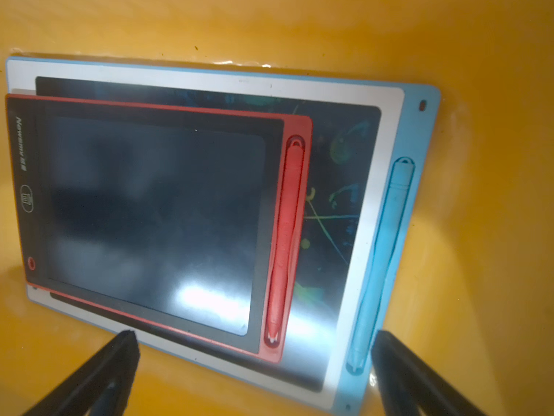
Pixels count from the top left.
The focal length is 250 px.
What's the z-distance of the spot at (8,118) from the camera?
It's about 14.7 cm away.
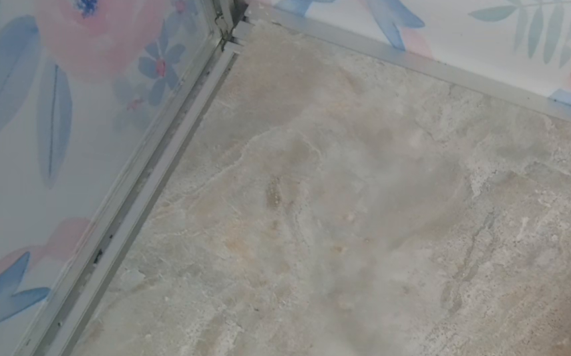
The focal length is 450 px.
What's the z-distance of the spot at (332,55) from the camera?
It's about 46.4 cm away.
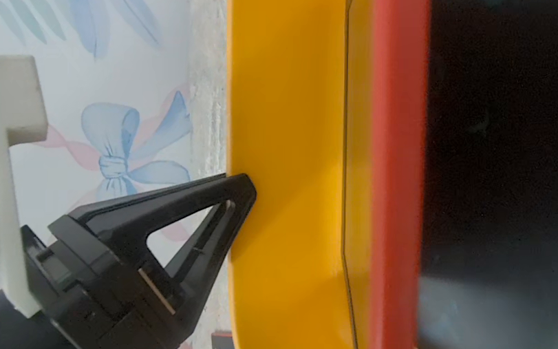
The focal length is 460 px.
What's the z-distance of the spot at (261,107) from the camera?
It's about 25.8 cm away.
